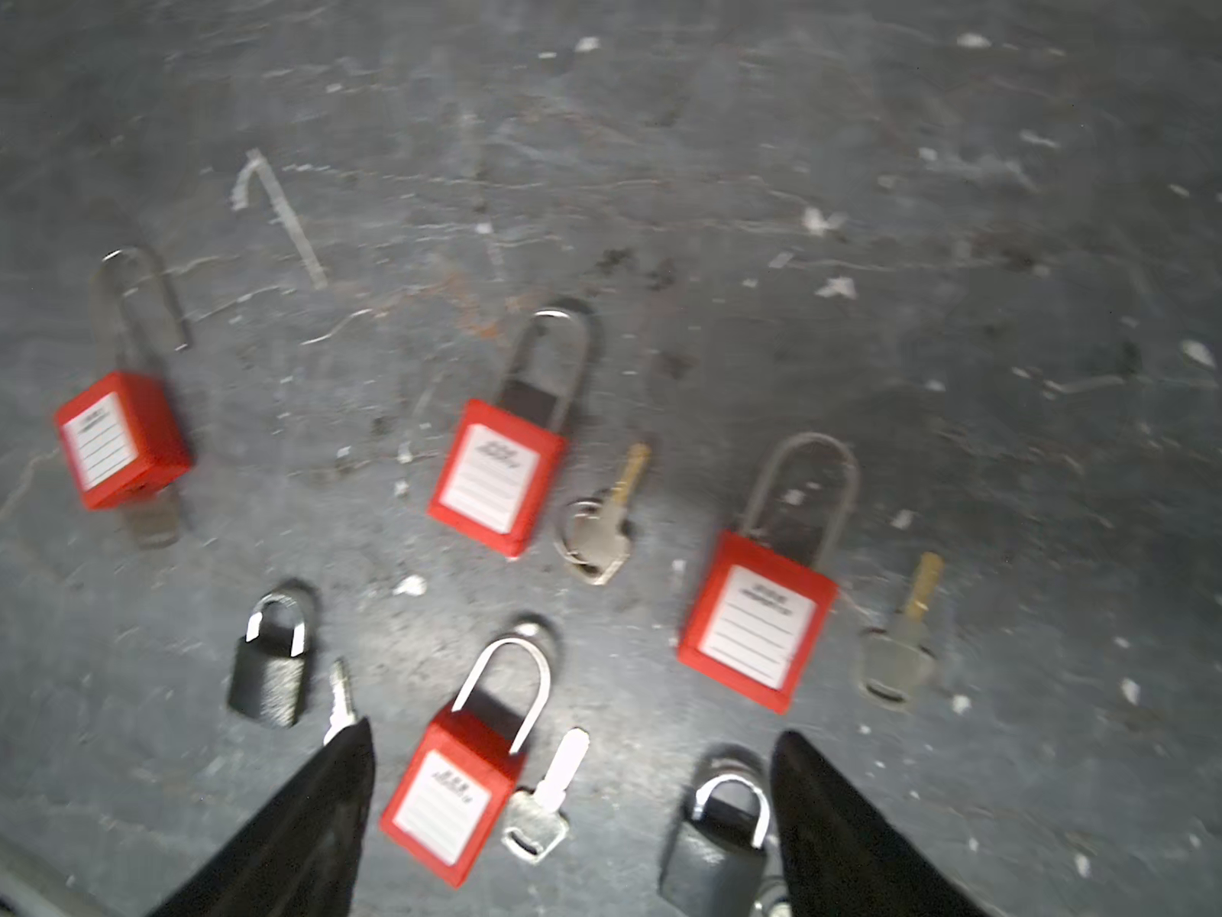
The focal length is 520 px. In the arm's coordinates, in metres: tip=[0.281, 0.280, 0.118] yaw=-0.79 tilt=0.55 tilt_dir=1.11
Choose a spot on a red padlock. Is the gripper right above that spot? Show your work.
Red padlock: at (763, 606)
Going straight down, the gripper lands at: (620, 611)
Offset right in the picture: about 0.049 m
Offset up in the picture: about 0.009 m
Picture right, in the arm's axes = (cos(yaw), sin(yaw)) = (cos(-0.79), sin(-0.79)) = (0.704, -0.710)
Picture up, in the arm's axes = (-sin(yaw), cos(yaw)) = (0.710, 0.704)
Move = offset right * picture right + offset up * picture up = 0.049 * (0.704, -0.710) + 0.009 * (0.710, 0.704) = (0.041, -0.028) m
New position = tip + move = (0.281, 0.280) + (0.041, -0.028) = (0.322, 0.252) m
Length of the move = sqrt(0.041^2 + (-0.028)^2) = 0.050 m
Lined up (within 0.02 m)? 0.050 >= 0.02, so no
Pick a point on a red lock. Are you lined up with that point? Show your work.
Red lock: at (462, 775)
Going straight down, the gripper lands at: (620, 611)
Offset right in the picture: about -0.056 m
Offset up in the picture: about -0.054 m
Picture right, in the arm's axes = (cos(yaw), sin(yaw)) = (cos(-0.79), sin(-0.79)) = (0.704, -0.710)
Picture up, in the arm's axes = (-sin(yaw), cos(yaw)) = (0.710, 0.704)
Move = offset right * picture right + offset up * picture up = -0.056 * (0.704, -0.710) + (-0.054) * (0.710, 0.704) = (-0.078, 0.002) m
New position = tip + move = (0.281, 0.280) + (-0.078, 0.002) = (0.203, 0.282) m
Length of the move = sqrt((-0.078)^2 + 0.002^2) = 0.078 m
Lined up (within 0.02 m)? 0.078 >= 0.02, so no
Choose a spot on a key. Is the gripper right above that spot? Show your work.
Key: at (534, 832)
Going straight down, the gripper lands at: (620, 611)
Offset right in the picture: about -0.035 m
Offset up in the picture: about -0.082 m
Picture right, in the arm's axes = (cos(yaw), sin(yaw)) = (cos(-0.79), sin(-0.79)) = (0.704, -0.710)
Picture up, in the arm's axes = (-sin(yaw), cos(yaw)) = (0.710, 0.704)
Move = offset right * picture right + offset up * picture up = -0.035 * (0.704, -0.710) + (-0.082) * (0.710, 0.704) = (-0.083, -0.033) m
New position = tip + move = (0.281, 0.280) + (-0.083, -0.033) = (0.198, 0.247) m
Length of the move = sqrt((-0.083)^2 + (-0.033)^2) = 0.089 m
Lined up (within 0.02 m)? 0.089 >= 0.02, so no
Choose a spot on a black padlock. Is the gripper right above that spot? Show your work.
Black padlock: at (269, 676)
Going straight down, the gripper lands at: (620, 611)
Offset right in the picture: about -0.144 m
Offset up in the picture: about -0.028 m
Picture right, in the arm's axes = (cos(yaw), sin(yaw)) = (cos(-0.79), sin(-0.79)) = (0.704, -0.710)
Picture up, in the arm's axes = (-sin(yaw), cos(yaw)) = (0.710, 0.704)
Move = offset right * picture right + offset up * picture up = -0.144 * (0.704, -0.710) + (-0.028) * (0.710, 0.704) = (-0.121, 0.083) m
New position = tip + move = (0.281, 0.280) + (-0.121, 0.083) = (0.160, 0.363) m
Length of the move = sqrt((-0.121)^2 + 0.083^2) = 0.147 m
Lined up (within 0.02 m)? 0.147 >= 0.02, so no
